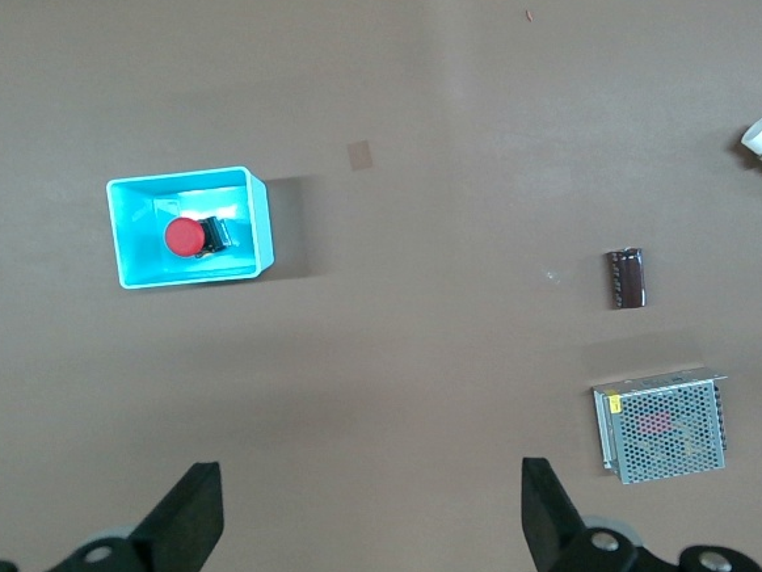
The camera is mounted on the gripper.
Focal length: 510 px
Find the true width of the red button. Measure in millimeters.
38

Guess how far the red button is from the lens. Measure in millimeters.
492

